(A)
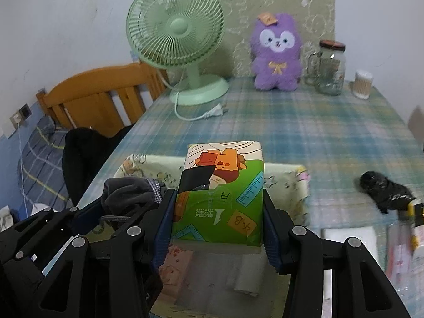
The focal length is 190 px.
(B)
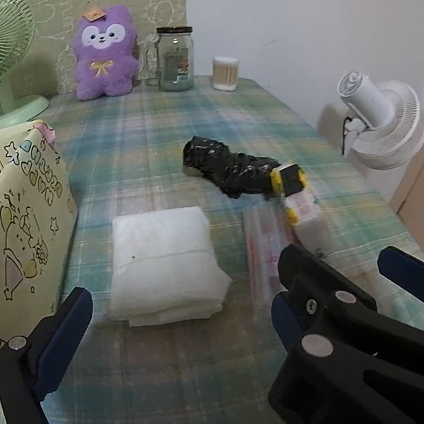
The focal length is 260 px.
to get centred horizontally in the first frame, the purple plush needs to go left.
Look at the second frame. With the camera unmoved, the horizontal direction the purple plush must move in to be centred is right.
